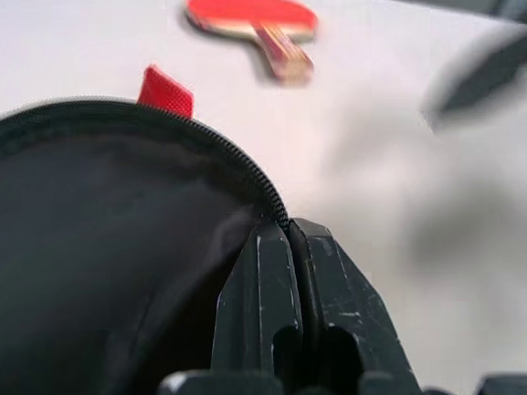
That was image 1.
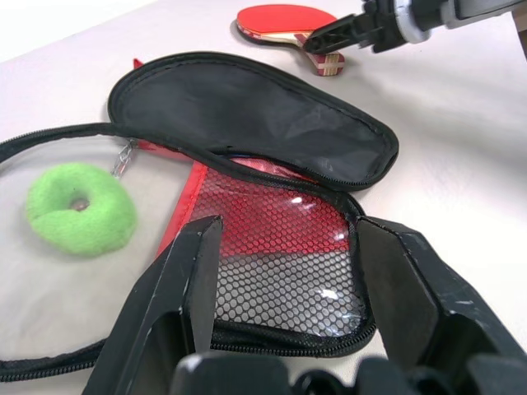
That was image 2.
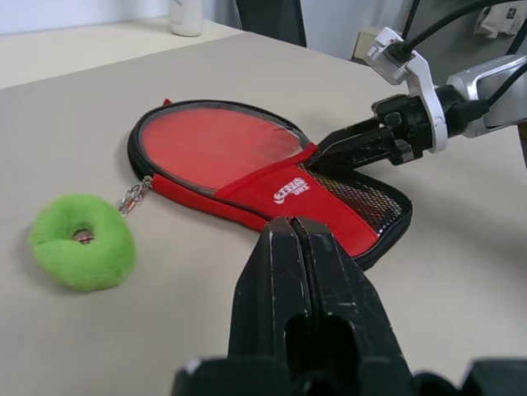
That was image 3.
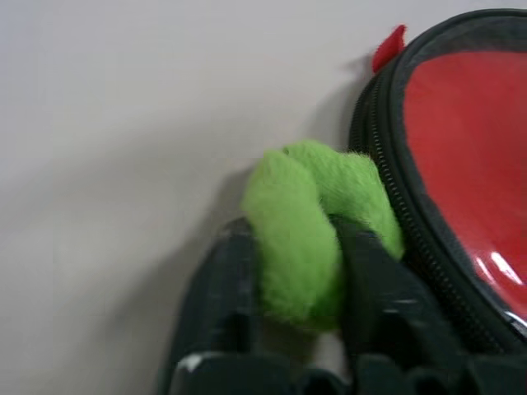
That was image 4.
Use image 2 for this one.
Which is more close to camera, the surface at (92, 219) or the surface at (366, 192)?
It looks like the surface at (92, 219) is nearer.
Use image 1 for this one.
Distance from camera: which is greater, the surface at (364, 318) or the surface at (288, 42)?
I'd go with the surface at (288, 42).
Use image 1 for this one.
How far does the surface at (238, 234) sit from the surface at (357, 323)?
5.1 centimeters or so.
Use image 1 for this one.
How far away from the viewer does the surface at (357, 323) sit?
That's 6.2 centimeters.
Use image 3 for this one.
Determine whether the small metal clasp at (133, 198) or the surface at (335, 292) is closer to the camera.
The surface at (335, 292) sits closer.
